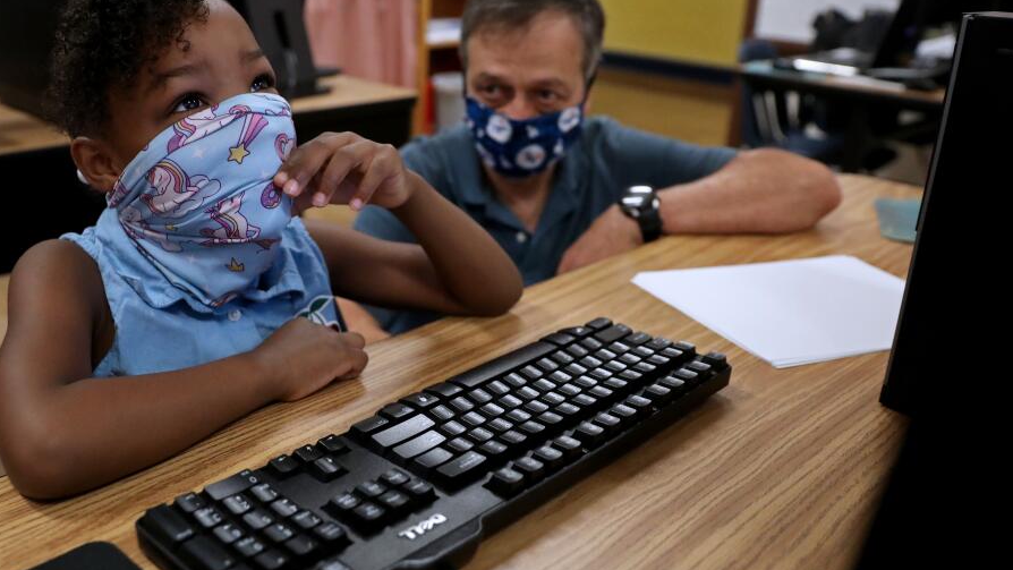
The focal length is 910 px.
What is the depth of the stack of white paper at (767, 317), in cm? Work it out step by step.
Endpoints: (659, 300), (903, 279)
Real span: about 27.9 cm
Apparent span = sqrt((903 - 659)^2 + (300 - 279)^2) = 245 px
Distance = focal length * real span / apparent span = 910 * 27.9 / 245 = 103.6 cm
